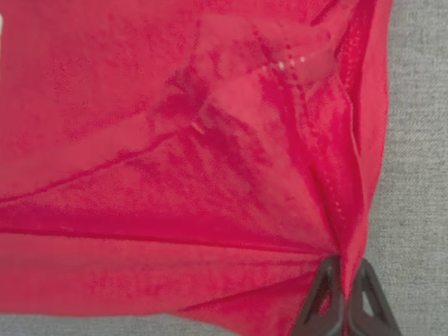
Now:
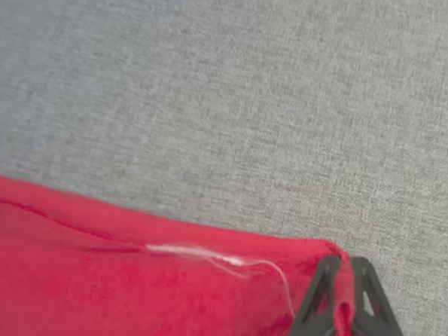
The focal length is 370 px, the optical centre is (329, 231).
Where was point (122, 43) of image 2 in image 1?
out of view
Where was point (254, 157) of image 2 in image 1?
out of view
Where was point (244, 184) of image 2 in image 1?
out of view
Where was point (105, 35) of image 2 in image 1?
out of view
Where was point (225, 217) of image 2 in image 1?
out of view
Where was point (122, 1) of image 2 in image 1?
out of view
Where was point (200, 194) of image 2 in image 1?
out of view
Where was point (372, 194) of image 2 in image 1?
out of view
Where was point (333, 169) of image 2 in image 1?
out of view
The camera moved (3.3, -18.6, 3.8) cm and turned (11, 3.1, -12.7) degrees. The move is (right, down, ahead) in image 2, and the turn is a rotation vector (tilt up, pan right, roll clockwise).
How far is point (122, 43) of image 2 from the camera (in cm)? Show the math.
Match in image 1: out of view, so can't triangulate
Depth by eye ~ 13.7 cm
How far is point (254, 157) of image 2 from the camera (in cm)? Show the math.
Match in image 1: out of view, so can't triangulate
Depth by eye ~ 12.9 cm
